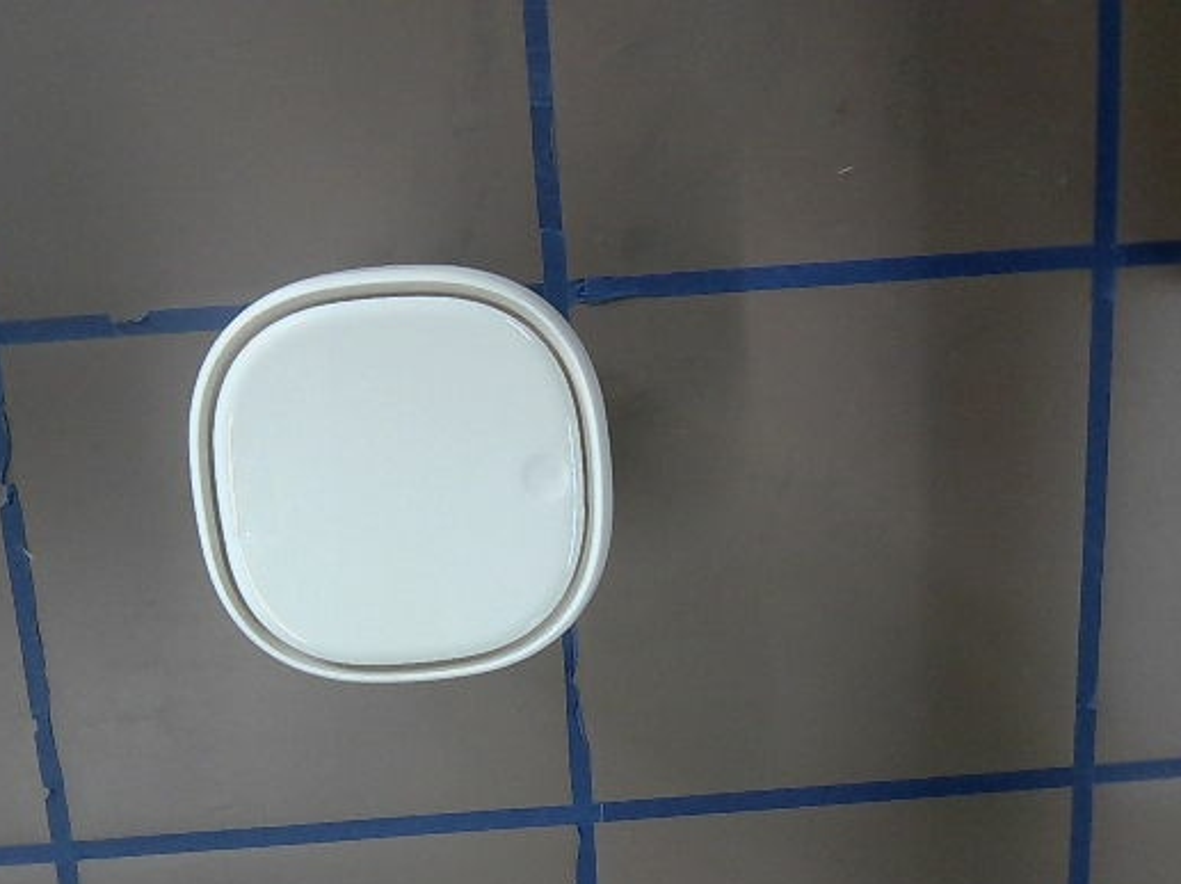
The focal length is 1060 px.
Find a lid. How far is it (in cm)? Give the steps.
Position in the image: (400, 473)
Edges: (383, 270), (418, 680)
Size in pixels = √((418 − 383)² + (680 − 270)²) = 411 px
True size ≈ 12.9 cm
Distance from the camera = focal length × true size ÷ size in pixels = 1060 × 12.9 ÷ 411 = 33.3 cm
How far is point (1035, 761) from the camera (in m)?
0.50
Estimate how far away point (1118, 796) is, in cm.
50.8
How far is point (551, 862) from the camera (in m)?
0.51
